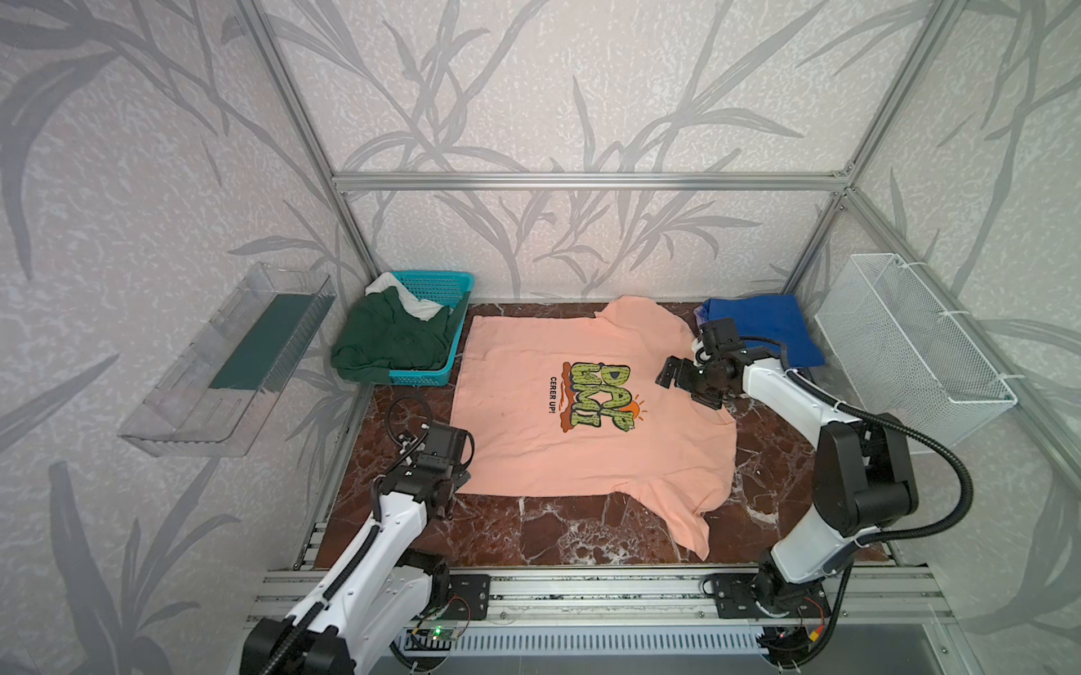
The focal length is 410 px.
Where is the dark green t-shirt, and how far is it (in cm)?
(375, 337), 105.8 cm
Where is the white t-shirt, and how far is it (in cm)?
(424, 309), 121.0 cm
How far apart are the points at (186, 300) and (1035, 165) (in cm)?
127.9
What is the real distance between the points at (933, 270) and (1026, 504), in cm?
40.8
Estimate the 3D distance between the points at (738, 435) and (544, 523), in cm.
48.2
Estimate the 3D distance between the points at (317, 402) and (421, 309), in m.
0.379
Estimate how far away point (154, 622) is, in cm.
57.1
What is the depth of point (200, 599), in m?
0.639
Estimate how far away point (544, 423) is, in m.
0.986
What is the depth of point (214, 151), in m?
0.675
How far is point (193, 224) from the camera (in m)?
0.635
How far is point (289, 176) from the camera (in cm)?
85.3
